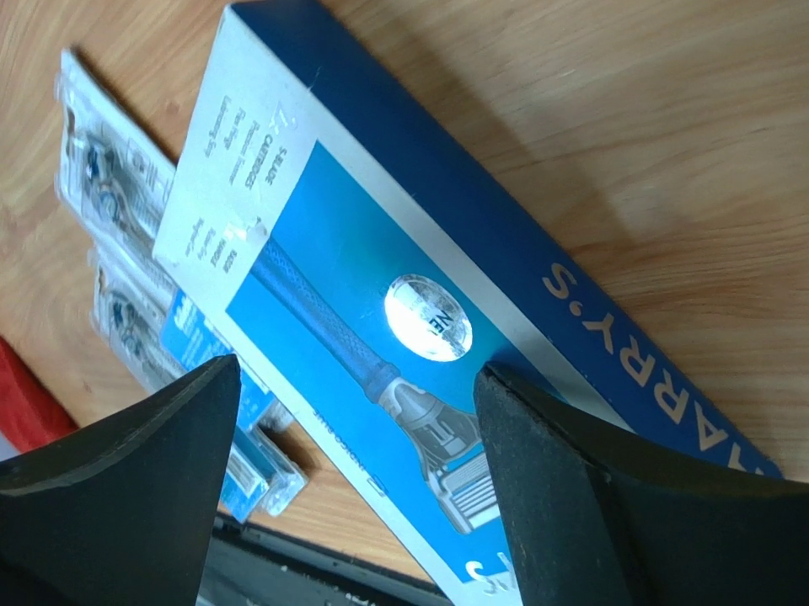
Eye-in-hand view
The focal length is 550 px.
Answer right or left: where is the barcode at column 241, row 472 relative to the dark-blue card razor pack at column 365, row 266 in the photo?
left
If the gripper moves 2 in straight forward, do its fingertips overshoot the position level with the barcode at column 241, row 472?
yep
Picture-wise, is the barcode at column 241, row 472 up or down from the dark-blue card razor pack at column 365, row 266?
down
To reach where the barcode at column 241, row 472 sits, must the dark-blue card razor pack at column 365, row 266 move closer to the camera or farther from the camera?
farther
